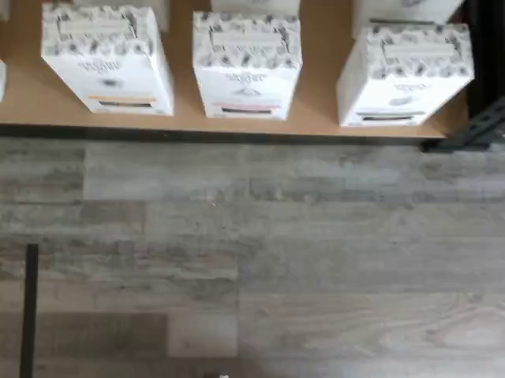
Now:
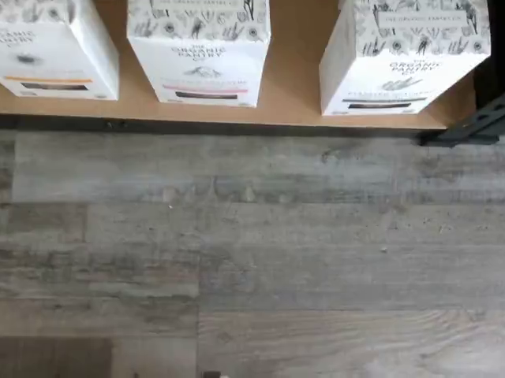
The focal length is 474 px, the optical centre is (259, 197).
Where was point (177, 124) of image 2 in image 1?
[220, 135]
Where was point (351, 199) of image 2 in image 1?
[366, 198]
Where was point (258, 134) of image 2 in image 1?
[286, 144]
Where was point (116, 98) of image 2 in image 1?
[171, 114]
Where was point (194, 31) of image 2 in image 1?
[244, 62]
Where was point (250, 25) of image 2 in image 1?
[286, 56]
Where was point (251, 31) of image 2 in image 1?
[287, 61]
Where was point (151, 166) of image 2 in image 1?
[198, 171]
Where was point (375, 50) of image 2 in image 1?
[383, 75]
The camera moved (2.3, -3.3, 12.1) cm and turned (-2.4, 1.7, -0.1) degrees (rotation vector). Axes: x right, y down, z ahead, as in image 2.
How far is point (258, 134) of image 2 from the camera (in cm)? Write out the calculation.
In image 1: (286, 144)
Lens distortion: small
Without the rotation = (286, 144) rotated by (2.4, -1.7, 0.1) degrees = (272, 124)
Parallax in x = 272 - 258 = 14 px
Pixels from centre = 272 - 259 = 13 px
Depth = (focal length × move right - pixels from centre × move ahead) / parallax = (474 × 2.3 - 13 × 12.1) / 14 = (1090.2 - 157.3) / 14 = 932.9 / 14 = 66.6 cm
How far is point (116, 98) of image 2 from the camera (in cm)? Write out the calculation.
In image 1: (171, 114)
Lens distortion: small
Without the rotation = (171, 114) rotated by (2.4, -1.7, 0.1) degrees = (156, 93)
Parallax in x = 156 - 116 = 40 px
Pixels from centre = 156 - 259 = -103 px
Depth = (focal length × move right - pixels from centre × move ahead) / parallax = (474 × 2.3 - (-103) × 12.1) / 40 = (1090.2 - (-1246.3)) / 40 = 2336.5 / 40 = 58.4 cm
